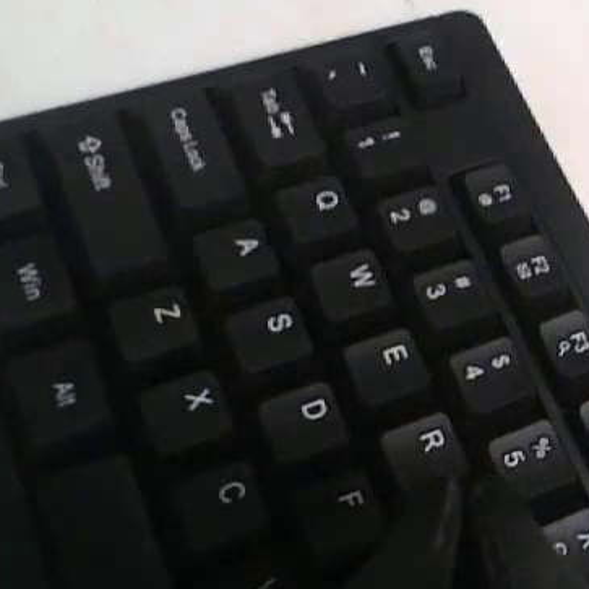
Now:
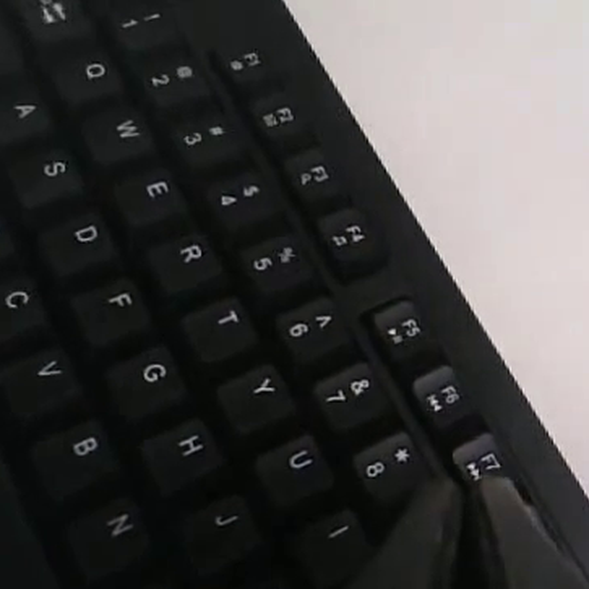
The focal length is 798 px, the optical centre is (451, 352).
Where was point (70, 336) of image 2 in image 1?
[288, 546]
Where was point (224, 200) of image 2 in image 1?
[467, 375]
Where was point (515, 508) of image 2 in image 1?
on the gripper
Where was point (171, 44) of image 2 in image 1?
[410, 170]
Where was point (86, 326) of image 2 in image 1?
[308, 536]
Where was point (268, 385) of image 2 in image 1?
out of view
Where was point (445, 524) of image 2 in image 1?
on the gripper
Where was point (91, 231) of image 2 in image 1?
[317, 409]
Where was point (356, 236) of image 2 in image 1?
out of view
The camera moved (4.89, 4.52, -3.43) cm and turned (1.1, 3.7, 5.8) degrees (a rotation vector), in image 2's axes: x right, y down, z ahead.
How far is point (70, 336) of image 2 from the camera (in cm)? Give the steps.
In image 1: (288, 546)
Lens distortion: small
Without the rotation = (288, 546) rotated by (-1.1, -3.7, -5.8) degrees = (254, 584)
Disparity in y = 584 - 336 = 248 px
Pixels from centre = 584 - 352 = 232 px
Depth = (focal length × move down - pixels from centre × move ahead) / disparity = (798 × 4.52 - 232 × (-3.43)) / 248 = (3606.96 - (-795.76)) / 248 = 4402.72 / 248 = 17.8 cm
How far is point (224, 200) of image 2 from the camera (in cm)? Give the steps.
In image 1: (467, 375)
Lens distortion: small
Without the rotation = (467, 375) rotated by (-1.1, -3.7, -5.8) degrees = (419, 391)
Disparity in x = 419 - 224 = 195 px
Pixels from centre = 419 - 451 = -32 px
Depth = (focal length × move right - pixels from centre × move ahead) / disparity = (798 × 4.89 - (-32) × (-3.43)) / 195 = (3902.22 - 109.76) / 195 = 3792.46 / 195 = 19.4 cm
